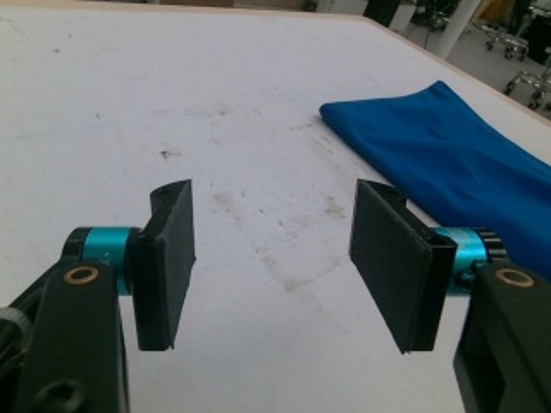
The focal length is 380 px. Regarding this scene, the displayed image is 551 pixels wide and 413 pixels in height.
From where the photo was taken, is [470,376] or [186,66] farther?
[186,66]

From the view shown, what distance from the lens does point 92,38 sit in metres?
0.326

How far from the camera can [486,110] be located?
1.588 ft

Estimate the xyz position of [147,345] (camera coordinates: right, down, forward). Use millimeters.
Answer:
(-28, 30, 79)

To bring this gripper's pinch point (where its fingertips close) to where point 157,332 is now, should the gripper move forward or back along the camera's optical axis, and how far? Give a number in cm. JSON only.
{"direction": "back", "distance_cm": 3.3}

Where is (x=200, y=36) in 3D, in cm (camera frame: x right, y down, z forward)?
(-8.1, -18.3, 39.7)

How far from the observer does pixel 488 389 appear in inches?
2.82

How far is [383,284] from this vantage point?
0.096 metres

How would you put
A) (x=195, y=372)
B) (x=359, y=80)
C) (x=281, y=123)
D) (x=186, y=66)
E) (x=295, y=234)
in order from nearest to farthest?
(x=195, y=372) → (x=295, y=234) → (x=281, y=123) → (x=186, y=66) → (x=359, y=80)

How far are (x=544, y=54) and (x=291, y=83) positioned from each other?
4053 millimetres

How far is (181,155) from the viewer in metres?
0.244

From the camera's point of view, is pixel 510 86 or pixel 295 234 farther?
pixel 510 86

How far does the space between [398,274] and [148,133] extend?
0.210 m

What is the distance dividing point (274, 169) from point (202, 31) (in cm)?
23.7

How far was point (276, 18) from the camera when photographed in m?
0.520

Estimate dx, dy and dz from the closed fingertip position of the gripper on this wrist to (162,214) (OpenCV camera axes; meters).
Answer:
(-0.026, 0.000, -0.026)

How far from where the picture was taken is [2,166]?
19.2cm

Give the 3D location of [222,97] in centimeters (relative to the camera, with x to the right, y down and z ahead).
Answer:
(-4.6, -9.4, 31.7)

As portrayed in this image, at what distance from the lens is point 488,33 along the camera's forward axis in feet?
12.256

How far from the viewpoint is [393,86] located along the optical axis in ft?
1.480

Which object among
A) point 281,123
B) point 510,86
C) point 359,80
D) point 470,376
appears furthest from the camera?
point 510,86

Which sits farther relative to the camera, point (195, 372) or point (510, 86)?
point (510, 86)

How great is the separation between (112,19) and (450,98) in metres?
0.357

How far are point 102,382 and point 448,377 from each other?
184 mm

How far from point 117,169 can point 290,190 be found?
4.35 inches

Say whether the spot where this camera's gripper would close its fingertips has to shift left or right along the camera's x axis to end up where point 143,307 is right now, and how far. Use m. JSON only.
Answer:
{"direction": "left", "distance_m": 0.028}

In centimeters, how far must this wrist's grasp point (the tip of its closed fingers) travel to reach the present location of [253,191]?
12.9
